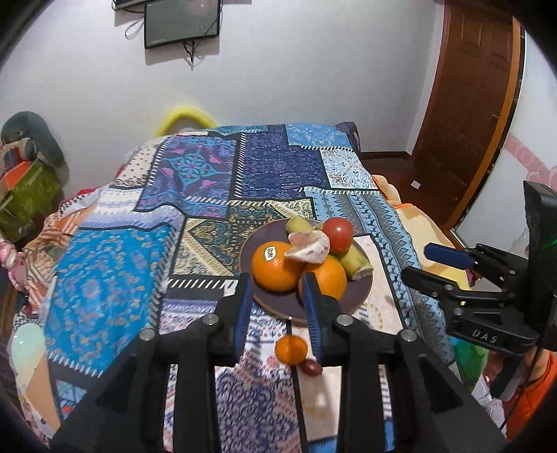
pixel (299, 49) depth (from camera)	96.6 centimetres
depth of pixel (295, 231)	32.8 centimetres
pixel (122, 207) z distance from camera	33.6 centimetres
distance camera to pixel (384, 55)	109.3 centimetres
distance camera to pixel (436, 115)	141.0 centimetres
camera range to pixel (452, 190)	149.3 centimetres
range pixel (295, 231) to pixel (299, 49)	124.6 centimetres
